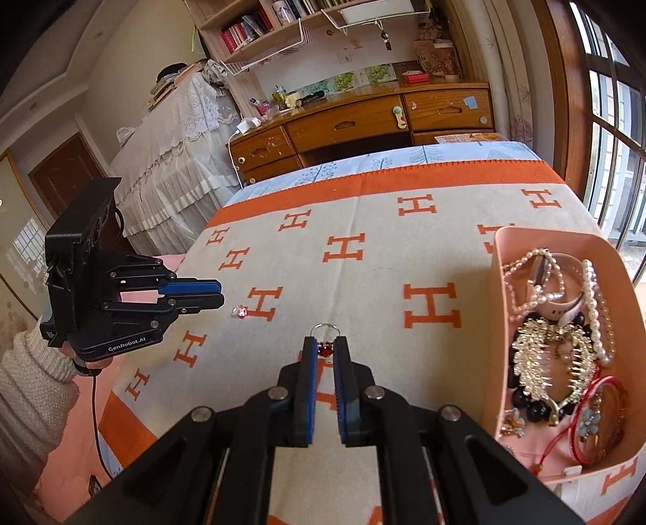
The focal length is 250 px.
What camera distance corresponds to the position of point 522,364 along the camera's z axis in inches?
4.15

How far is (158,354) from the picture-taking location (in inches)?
10.57

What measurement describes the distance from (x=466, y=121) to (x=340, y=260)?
0.850m

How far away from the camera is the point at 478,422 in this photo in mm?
111

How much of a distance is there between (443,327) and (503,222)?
5.80 inches

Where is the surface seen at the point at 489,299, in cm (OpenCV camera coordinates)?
(13.5, 2.8, 16.8)

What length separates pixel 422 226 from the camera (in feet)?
0.846

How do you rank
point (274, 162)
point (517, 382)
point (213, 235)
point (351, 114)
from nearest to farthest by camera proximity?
point (517, 382)
point (213, 235)
point (351, 114)
point (274, 162)

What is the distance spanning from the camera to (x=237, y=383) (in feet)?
0.653

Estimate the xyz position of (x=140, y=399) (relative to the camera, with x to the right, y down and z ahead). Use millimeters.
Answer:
(-237, 172, 219)

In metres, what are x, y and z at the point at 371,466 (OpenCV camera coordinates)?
(0.031, 0.129, 0.117)

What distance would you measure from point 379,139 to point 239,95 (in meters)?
0.846

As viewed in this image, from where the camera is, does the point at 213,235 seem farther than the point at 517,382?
Yes

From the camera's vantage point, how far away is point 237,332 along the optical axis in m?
0.245

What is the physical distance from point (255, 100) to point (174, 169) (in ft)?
1.981

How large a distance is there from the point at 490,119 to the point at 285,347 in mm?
996

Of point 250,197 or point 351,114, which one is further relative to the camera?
point 351,114

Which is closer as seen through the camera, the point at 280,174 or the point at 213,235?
the point at 213,235

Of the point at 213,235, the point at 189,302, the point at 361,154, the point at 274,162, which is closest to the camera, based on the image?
the point at 189,302

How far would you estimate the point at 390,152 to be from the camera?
44.1 centimetres

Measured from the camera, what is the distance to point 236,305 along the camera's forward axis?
10.95 inches

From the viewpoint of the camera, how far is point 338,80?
115.9cm

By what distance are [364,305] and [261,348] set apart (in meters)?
0.104
